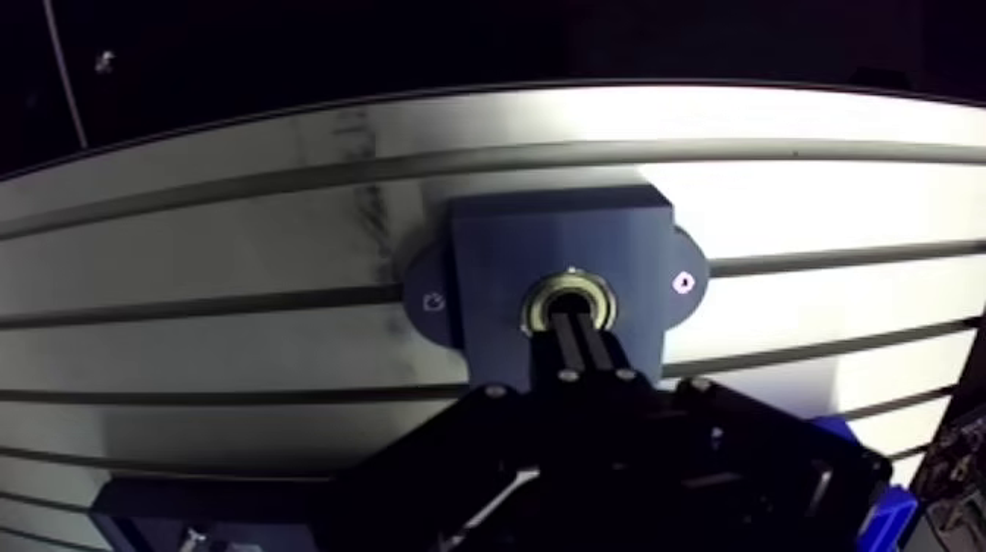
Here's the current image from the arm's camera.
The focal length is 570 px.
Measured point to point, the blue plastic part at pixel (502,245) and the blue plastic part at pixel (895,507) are 21.6cm apart.
